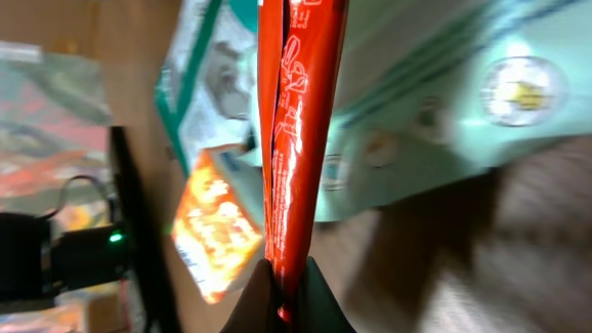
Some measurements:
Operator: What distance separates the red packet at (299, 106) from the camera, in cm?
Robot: 6.7
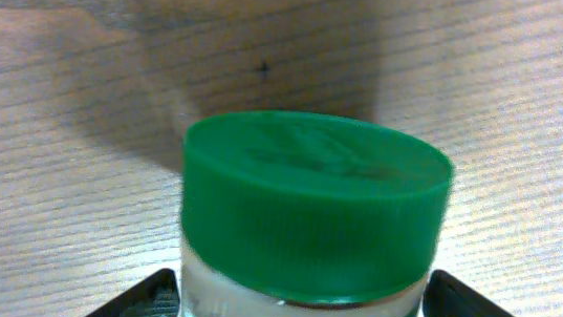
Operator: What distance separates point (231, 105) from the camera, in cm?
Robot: 11.6
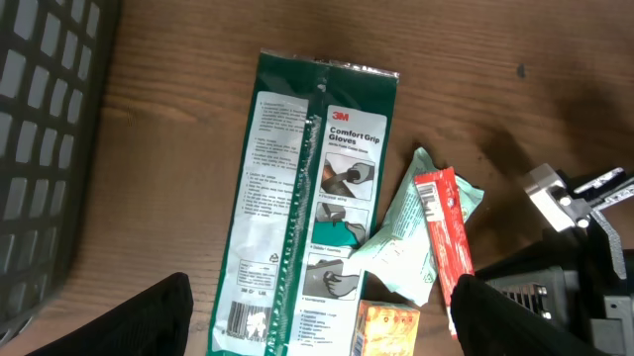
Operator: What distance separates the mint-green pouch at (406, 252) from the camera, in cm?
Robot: 28.2
